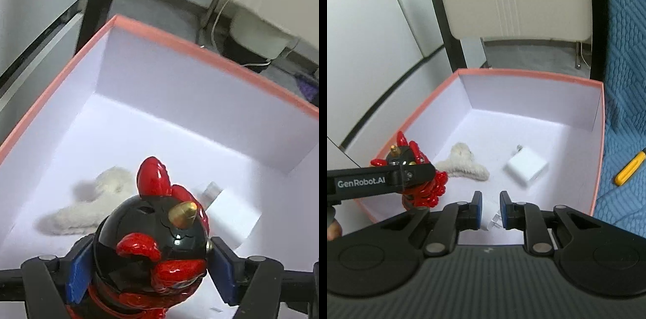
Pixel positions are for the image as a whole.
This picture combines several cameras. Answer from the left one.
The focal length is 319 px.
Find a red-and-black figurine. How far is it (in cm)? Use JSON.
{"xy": [153, 255], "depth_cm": 11.7}
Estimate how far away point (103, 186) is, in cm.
28.1
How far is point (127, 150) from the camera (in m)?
0.36
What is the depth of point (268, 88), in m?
0.34
